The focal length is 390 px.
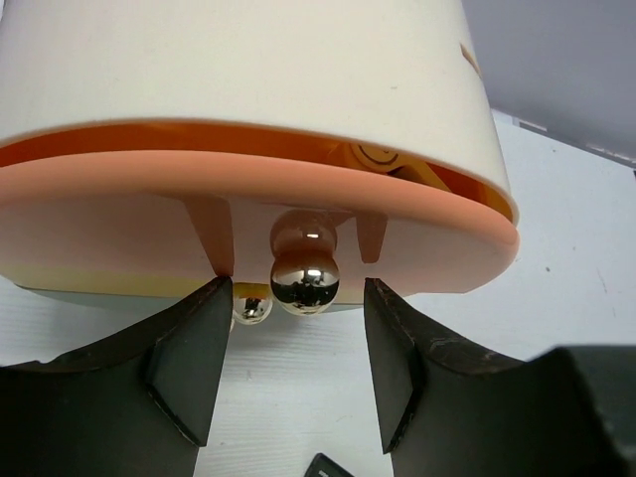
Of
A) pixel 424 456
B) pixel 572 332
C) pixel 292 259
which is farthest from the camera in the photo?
pixel 572 332

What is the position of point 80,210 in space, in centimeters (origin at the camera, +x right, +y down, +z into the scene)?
(-5.8, -0.8, 9.7)

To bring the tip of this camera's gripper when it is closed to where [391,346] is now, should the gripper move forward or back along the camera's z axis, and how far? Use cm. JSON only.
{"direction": "back", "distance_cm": 5.3}

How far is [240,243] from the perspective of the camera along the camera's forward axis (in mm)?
124

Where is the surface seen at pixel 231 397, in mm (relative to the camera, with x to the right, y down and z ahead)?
(-62, 121, 305)

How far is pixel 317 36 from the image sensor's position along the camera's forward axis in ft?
0.34

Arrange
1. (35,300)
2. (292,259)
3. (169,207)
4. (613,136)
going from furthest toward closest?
(613,136) → (35,300) → (292,259) → (169,207)

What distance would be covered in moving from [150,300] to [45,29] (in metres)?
0.23

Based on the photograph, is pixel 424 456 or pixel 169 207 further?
pixel 169 207

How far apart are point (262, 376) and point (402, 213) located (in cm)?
25.5

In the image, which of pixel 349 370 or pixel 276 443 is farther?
pixel 349 370

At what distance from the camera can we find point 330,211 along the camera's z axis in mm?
99

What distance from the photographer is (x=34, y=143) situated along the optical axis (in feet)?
0.30

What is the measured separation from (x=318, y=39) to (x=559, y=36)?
0.50 metres

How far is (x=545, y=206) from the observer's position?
1.768 feet

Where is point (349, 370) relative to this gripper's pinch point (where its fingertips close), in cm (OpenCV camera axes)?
(4.0, 9.8, 20.1)

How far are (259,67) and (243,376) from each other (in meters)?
0.27

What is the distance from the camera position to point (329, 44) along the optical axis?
0.338 ft

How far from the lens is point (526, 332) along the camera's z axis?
45.0 cm

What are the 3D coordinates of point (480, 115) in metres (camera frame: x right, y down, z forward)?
(0.058, -0.043, 0.133)

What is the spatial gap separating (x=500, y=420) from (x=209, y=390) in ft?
0.29

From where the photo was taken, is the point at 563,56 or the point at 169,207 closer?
the point at 169,207

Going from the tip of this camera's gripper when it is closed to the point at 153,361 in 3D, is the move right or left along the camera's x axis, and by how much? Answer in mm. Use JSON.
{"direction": "left", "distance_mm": 25}

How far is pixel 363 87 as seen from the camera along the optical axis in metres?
0.10

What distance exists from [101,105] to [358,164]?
62mm

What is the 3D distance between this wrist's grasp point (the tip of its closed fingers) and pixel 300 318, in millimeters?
204

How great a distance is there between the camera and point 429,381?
67mm
